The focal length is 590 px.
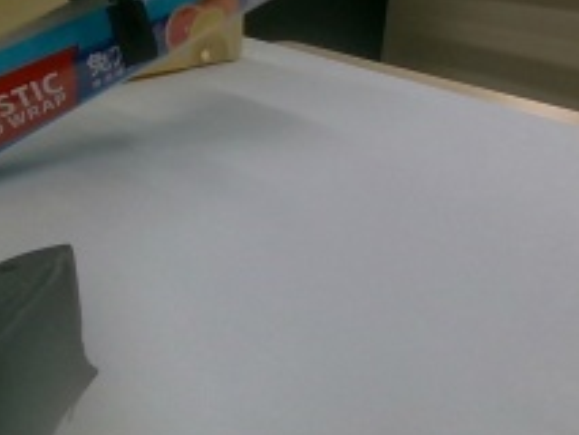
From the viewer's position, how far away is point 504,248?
29.9 centimetres

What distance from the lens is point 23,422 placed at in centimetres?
7.3

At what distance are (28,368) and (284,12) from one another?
1303mm

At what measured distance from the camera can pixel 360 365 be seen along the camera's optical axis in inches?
8.94

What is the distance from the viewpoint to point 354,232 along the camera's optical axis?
317 mm

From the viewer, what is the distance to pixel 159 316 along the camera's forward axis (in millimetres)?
257

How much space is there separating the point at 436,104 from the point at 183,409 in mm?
368

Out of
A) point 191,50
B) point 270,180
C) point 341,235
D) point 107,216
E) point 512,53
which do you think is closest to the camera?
point 341,235

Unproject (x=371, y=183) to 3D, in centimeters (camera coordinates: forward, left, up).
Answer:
(36.7, -5.1, 2.1)

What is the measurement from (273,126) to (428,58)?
1.592m

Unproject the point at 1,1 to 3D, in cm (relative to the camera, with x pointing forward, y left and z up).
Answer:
(47.6, 23.0, 17.3)

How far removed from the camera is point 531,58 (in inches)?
65.23

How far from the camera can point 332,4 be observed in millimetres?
1391

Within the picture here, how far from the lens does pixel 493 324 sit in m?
0.247

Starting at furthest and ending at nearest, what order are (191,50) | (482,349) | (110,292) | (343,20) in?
1. (343,20)
2. (191,50)
3. (110,292)
4. (482,349)

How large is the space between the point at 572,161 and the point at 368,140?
13.7 cm

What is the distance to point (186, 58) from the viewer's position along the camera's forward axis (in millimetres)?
604

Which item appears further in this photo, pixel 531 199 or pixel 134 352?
pixel 531 199

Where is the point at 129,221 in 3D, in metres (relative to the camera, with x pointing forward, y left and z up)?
(0.333, 0.090, -0.002)

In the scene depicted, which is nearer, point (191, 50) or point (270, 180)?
point (270, 180)

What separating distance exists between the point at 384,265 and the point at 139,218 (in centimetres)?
14.1

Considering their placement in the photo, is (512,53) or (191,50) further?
(512,53)

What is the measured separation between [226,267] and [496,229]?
5.69 inches
